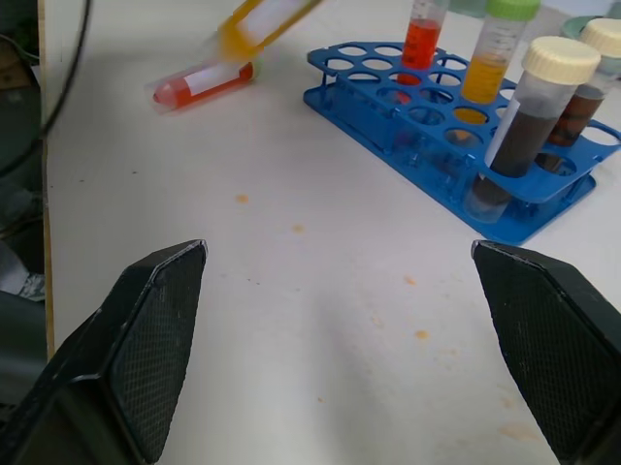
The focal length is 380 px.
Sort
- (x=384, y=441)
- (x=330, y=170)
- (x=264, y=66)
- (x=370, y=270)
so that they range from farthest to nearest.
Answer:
(x=264, y=66) > (x=330, y=170) > (x=370, y=270) > (x=384, y=441)

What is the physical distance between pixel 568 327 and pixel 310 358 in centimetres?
14.2

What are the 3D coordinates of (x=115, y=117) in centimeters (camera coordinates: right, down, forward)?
(-16.4, -9.8, 32.7)

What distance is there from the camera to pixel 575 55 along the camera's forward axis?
0.18 metres

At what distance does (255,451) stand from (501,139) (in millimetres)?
212

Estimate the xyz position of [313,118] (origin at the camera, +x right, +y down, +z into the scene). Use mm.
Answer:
(7, -103, 348)

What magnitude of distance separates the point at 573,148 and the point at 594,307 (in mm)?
248

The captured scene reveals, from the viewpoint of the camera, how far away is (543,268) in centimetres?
7.4

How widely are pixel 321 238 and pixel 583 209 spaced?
0.20m

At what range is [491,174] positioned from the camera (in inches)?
9.20

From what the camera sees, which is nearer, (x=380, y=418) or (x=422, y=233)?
(x=380, y=418)

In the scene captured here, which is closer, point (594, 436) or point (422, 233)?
point (594, 436)

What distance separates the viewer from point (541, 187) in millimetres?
230

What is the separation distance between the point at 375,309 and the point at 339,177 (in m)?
0.12

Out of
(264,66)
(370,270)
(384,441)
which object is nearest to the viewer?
(384,441)

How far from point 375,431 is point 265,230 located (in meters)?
0.13

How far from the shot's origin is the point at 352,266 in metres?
0.23

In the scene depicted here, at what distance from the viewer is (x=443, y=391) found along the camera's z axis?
0.18 metres

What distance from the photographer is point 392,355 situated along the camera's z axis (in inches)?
7.71

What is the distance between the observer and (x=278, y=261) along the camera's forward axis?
23.2 centimetres

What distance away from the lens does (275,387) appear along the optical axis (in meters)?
0.18

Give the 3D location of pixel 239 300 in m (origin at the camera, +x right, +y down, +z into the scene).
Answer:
(-0.037, 0.039, 0.212)
